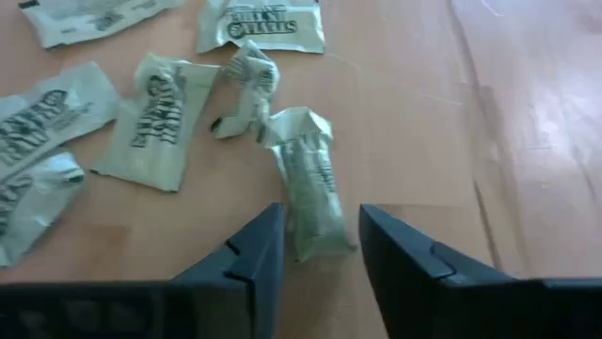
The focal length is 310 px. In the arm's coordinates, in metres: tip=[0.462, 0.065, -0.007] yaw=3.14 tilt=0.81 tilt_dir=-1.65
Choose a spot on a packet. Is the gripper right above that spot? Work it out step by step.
Packet: at (308, 184)
Spot straight below the gripper: (328, 219)
Gap right in the picture ≈ -0.008 m
Gap up in the picture ≈ 0.011 m
Picture right, in the arm's axes = (cos(yaw), sin(yaw)) = (cos(3.14), sin(3.14)) = (-1.000, 0.002)
Picture up, in the arm's axes = (-sin(yaw), cos(yaw)) = (-0.002, -1.000)
Move = gap right · picture right + gap up · picture up = -0.008 · (-1.000, 0.002) + 0.011 · (-0.002, -1.000) = (0.008, -0.011) m
Target = tip + move = (0.462, 0.065) + (0.008, -0.011) = (0.470, 0.054) m
Distance to move = √(0.008² + (-0.011)²) = 0.014 m
Lined up (within 0.02 m)? 0.014 < 0.02, so yes
